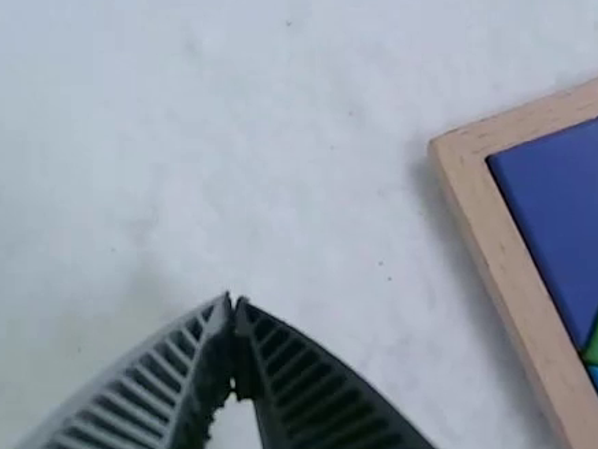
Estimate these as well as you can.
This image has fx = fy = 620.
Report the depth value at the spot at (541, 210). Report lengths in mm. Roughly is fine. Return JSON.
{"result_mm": 141}
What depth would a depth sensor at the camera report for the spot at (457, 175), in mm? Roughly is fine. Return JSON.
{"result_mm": 144}
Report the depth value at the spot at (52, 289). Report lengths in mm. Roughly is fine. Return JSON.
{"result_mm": 157}
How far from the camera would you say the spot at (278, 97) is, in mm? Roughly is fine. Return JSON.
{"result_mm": 159}
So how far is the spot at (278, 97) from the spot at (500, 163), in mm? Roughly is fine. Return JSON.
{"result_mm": 56}
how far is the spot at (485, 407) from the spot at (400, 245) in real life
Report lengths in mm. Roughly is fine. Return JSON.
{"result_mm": 40}
